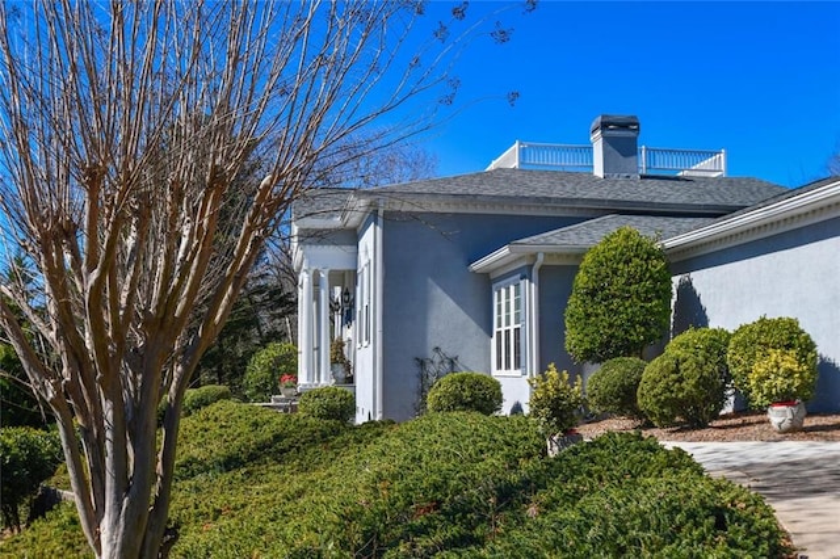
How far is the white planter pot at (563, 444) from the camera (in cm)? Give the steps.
Opposite edges: (547, 453), (582, 434)
Real size ≈ 39.5 cm
Size in pixels = sqrt((582 - 547)^2 + (453 - 434)^2) = 40 px
Focal length ≈ 860 px
Depth = focal length * real size / size in pixels = 860 * 39.5 / 40 = 849.2 cm
